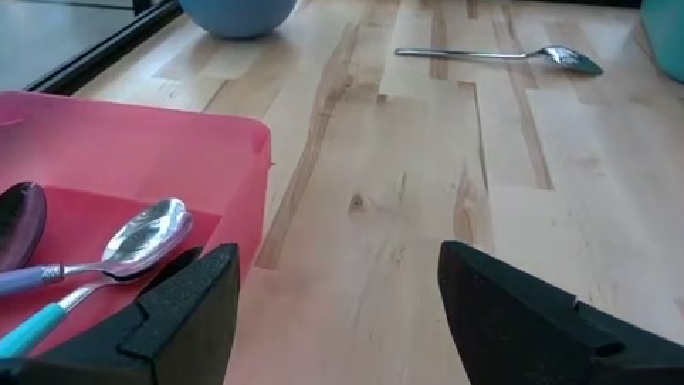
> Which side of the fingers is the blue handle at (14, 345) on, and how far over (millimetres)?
135 millimetres to the left
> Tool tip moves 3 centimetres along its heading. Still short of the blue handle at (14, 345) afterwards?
yes
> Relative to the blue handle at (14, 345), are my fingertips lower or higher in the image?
higher
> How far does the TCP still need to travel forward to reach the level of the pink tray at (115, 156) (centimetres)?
17.7 centimetres
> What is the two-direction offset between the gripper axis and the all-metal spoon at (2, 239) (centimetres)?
17.0 centimetres to the left; 5.8 centimetres down
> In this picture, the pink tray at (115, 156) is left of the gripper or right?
left
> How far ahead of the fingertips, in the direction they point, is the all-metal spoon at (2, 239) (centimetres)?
12.3 centimetres
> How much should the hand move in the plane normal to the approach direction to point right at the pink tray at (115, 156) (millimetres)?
124 millimetres to the left; 28 millimetres down
